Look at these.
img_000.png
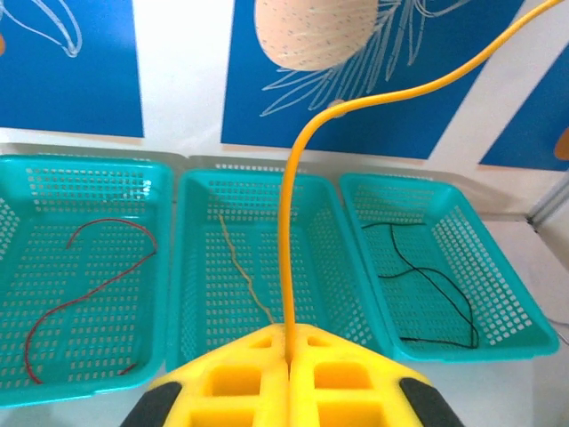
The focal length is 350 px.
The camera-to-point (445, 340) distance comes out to 56.6 cm.
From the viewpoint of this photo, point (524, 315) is 52.6 cm away.
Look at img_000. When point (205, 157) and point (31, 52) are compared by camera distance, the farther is point (205, 157).
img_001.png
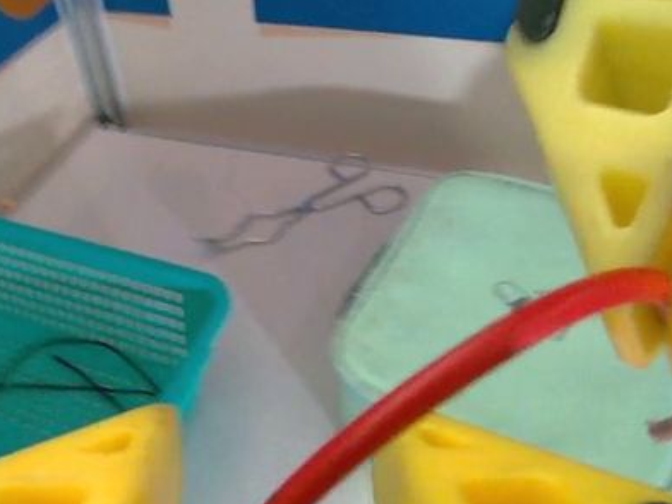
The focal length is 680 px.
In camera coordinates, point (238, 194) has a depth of 73.6 cm.
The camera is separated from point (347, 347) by 46.9 cm.
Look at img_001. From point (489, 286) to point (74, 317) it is 34.4 cm.
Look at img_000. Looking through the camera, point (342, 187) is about 62.3 cm away.
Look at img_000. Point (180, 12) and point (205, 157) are 23.4 cm apart.
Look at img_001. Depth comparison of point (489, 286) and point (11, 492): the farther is point (489, 286).
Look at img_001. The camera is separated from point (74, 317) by 57.0 cm.
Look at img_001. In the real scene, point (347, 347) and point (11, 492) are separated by 40.3 cm, point to point.
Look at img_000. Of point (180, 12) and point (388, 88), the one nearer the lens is point (180, 12).
